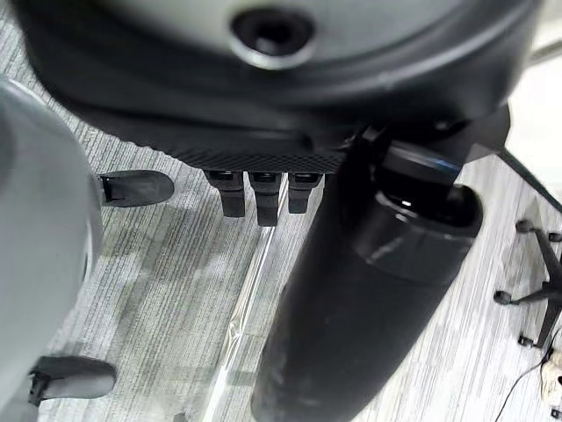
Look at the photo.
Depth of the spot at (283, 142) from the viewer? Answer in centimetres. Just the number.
6.2

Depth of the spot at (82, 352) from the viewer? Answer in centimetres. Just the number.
51.0

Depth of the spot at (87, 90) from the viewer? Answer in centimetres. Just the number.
5.0

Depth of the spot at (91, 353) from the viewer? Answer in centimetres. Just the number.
51.6

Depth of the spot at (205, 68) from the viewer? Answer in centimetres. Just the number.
4.6

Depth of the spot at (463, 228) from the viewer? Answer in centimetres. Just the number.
5.1

